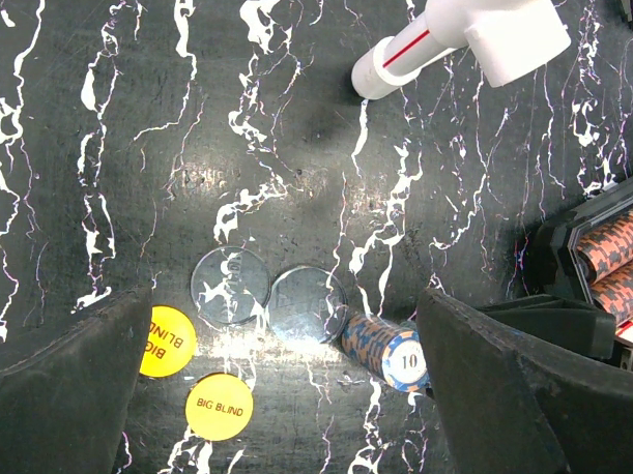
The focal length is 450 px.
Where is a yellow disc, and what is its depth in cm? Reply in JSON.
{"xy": [219, 407], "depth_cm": 32.0}
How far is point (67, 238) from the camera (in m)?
0.295
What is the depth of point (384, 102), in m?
0.355
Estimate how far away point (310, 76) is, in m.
0.338
